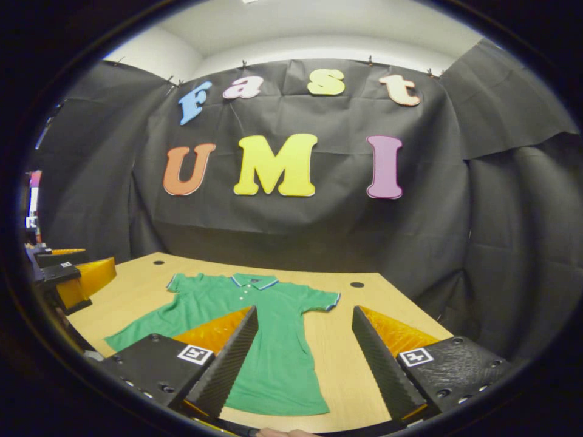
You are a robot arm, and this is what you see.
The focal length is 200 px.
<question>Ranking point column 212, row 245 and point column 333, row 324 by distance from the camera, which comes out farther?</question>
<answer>It would be point column 212, row 245.</answer>
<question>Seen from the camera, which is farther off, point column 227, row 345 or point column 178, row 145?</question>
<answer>Point column 178, row 145.</answer>
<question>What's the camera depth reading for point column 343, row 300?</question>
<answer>53.2 centimeters.</answer>
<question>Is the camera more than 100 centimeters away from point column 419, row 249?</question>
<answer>no</answer>
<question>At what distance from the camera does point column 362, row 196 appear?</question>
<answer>Depth: 71.7 centimeters.</answer>
